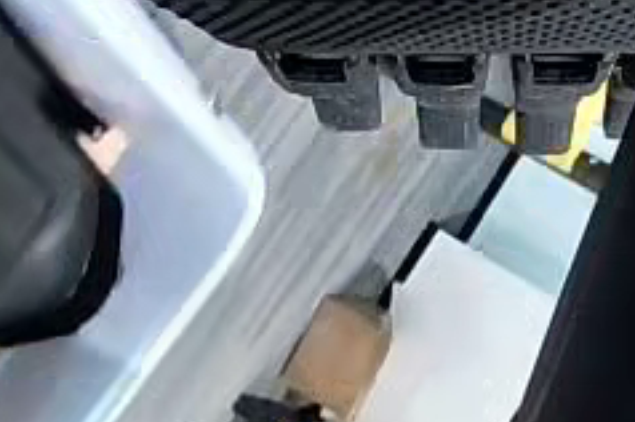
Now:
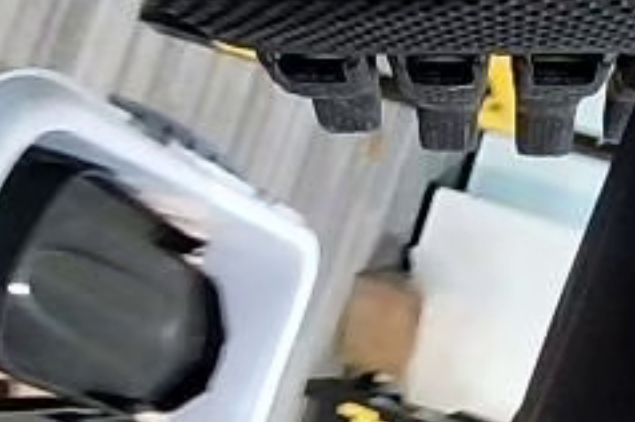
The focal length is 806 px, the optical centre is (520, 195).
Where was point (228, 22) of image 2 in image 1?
on the gripper
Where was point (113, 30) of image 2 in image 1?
out of view
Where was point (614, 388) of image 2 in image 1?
on the gripper
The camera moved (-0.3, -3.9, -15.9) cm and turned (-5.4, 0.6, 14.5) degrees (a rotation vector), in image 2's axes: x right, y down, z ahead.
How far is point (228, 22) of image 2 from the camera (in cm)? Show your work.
Match in image 1: it moves with the camera, so can't triangulate
Estimated depth ≈ 9.5 cm
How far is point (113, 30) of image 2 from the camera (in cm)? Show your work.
Match in image 1: out of view, so can't triangulate
Estimated depth ≈ 103.9 cm
